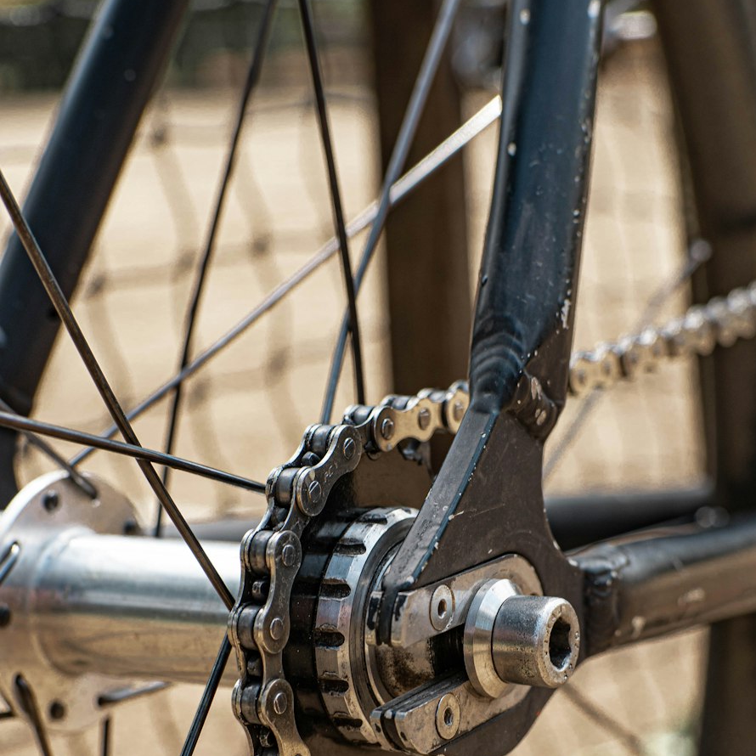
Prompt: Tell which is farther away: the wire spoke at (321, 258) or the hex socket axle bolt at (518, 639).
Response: The wire spoke is deeper.

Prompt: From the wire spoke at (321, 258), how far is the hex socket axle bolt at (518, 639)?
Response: Around 13 cm.

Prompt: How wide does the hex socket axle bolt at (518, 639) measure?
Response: 2 cm or so.

